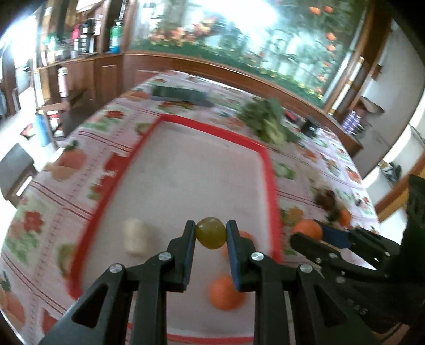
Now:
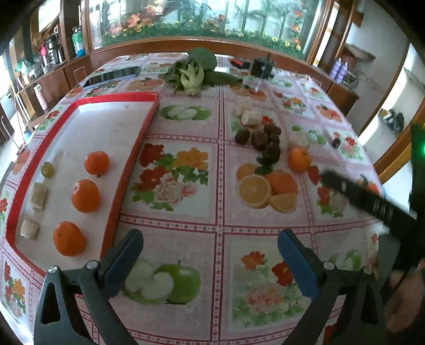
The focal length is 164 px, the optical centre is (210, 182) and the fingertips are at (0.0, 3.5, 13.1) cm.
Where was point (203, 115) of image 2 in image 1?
[292, 175]
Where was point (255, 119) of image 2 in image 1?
[322, 185]
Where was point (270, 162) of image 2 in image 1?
[332, 219]
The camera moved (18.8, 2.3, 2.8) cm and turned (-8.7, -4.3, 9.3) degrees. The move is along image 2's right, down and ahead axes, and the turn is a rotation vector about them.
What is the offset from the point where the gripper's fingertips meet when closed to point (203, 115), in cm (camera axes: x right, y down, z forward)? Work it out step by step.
Match in image 1: (292, 175)
Lens distortion: too large to triangulate
Depth ~ 25.3 cm
Right of the camera ~ -1.1 cm
Down from the camera ~ -11.2 cm
Offset = (right, down, depth) - fingertips = (-1.1, -11.2, 25.3) - (0.0, 3.5, 13.1) = (-1.1, -14.7, 12.2) cm
Would the fingertips close on that exact spot? no
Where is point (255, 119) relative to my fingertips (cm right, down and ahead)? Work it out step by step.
Match in image 1: (322, 185)
Lens distortion: too large to triangulate
Depth ~ 23.6 cm
Right of the camera ~ 7.1 cm
Down from the camera ~ -10.0 cm
Offset = (right, down, depth) - fingertips = (7.1, -10.0, 23.6) - (0.0, 3.5, 13.1) = (7.1, -13.5, 10.5) cm
Would the fingertips close on that exact spot? no
